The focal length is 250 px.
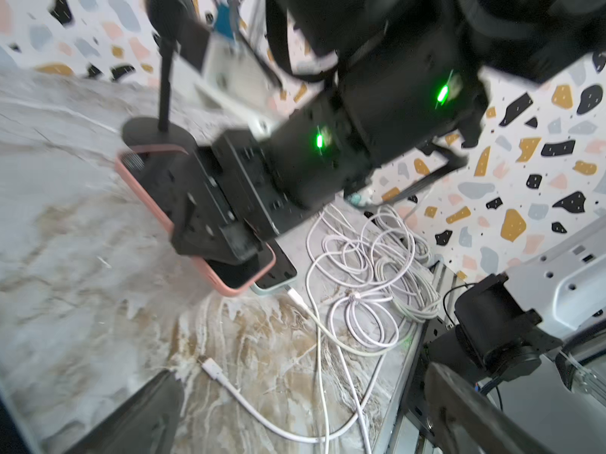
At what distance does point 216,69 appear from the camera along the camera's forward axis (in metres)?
0.17

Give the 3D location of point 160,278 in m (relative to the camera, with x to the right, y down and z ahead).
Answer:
(-0.148, 0.051, 0.264)

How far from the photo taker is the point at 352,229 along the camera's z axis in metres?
0.52

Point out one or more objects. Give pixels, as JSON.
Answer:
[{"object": "white charging cable plug", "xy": [213, 367]}]

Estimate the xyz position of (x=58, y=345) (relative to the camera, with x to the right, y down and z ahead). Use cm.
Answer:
(-18.8, 8.6, 19.3)

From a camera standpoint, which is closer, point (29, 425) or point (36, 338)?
point (29, 425)

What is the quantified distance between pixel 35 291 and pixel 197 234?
0.16 m

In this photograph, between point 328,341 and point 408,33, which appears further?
point 328,341

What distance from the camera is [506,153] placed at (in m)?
0.51

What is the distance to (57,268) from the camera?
0.752 feet

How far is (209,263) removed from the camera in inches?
7.72

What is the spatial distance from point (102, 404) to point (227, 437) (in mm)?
95

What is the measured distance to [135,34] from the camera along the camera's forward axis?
538mm

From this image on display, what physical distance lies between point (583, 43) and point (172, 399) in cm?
19.1

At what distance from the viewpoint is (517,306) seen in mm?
256

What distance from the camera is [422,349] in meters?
0.35

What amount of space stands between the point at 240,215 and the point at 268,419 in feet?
0.59

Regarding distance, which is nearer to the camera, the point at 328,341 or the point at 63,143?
the point at 328,341
